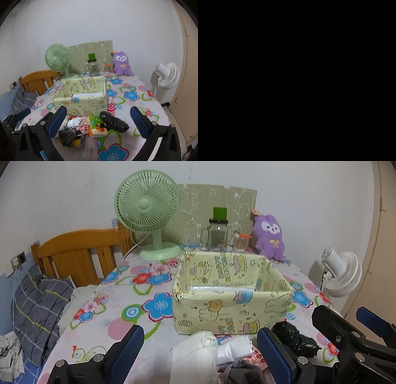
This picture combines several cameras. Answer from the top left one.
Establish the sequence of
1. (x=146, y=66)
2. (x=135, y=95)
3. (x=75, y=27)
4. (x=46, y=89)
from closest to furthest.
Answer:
(x=135, y=95)
(x=75, y=27)
(x=146, y=66)
(x=46, y=89)

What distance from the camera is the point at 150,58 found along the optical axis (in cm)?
62.5

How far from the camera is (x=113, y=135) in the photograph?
0.195m

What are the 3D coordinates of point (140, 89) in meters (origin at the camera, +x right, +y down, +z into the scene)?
(0.237, 0.025, 0.383)

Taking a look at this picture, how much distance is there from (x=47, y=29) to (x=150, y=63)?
3.804 feet

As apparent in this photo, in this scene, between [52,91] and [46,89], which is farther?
[46,89]

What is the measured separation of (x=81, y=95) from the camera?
390mm

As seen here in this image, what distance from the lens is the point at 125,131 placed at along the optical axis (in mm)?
188

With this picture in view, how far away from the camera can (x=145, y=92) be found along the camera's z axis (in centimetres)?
35.3

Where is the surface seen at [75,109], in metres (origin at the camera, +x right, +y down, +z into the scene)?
(-0.084, 0.091, 0.257)

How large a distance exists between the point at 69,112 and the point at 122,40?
0.675 metres

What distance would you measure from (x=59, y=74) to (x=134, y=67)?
30.39 inches

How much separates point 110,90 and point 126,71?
0.789 feet

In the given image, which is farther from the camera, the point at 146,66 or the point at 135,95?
the point at 146,66

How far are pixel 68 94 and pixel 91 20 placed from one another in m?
0.627

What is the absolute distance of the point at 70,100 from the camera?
23.4 cm

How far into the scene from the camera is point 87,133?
0.191m

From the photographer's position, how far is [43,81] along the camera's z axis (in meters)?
0.783

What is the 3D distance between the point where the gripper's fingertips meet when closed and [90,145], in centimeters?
13.3

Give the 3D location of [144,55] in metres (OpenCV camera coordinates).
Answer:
(0.459, -0.288, 0.618)

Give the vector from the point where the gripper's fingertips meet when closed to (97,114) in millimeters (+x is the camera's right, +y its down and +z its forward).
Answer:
(-4, 70, 134)

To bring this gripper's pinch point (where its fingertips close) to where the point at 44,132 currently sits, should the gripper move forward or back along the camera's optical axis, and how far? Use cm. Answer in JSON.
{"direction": "back", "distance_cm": 8.1}

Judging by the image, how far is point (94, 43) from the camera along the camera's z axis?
0.603m

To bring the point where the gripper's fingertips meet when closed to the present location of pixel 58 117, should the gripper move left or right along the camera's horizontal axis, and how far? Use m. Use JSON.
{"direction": "left", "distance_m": 0.050}

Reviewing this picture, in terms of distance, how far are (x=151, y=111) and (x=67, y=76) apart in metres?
0.643

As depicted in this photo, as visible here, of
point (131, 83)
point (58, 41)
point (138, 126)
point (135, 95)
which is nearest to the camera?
point (138, 126)

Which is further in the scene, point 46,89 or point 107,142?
point 46,89
